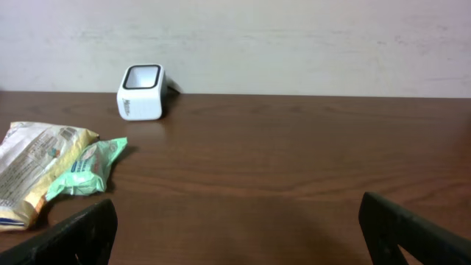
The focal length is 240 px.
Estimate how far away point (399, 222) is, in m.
0.071
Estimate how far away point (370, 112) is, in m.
0.510
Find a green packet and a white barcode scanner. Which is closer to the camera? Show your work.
Green packet: at (82, 180), depth ≈ 30.4 cm
White barcode scanner: at (143, 88), depth ≈ 47.9 cm
Compare the depths: 30.4 < 47.9
Closer: green packet
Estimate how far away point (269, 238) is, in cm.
26.3
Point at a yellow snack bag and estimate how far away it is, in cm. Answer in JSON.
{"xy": [41, 146], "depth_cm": 33.0}
